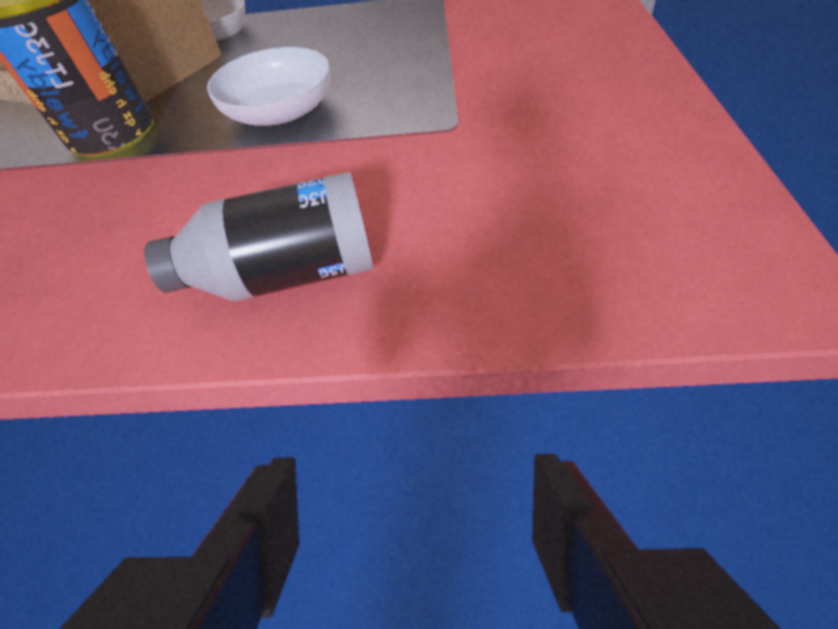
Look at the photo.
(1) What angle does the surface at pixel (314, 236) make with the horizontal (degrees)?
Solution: 55 deg
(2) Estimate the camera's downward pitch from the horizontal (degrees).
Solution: 52 deg
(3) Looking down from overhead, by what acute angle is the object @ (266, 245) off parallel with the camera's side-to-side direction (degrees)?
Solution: 13 deg
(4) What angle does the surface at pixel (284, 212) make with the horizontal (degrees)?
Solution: 23 deg
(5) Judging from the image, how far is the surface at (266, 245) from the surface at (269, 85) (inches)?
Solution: 10.3 inches
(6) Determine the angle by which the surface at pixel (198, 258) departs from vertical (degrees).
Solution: 32 deg
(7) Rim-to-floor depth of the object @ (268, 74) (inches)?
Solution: 0.9 inches
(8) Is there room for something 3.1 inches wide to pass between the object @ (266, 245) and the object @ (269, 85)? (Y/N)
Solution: Y
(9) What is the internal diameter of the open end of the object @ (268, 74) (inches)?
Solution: 3.9 inches
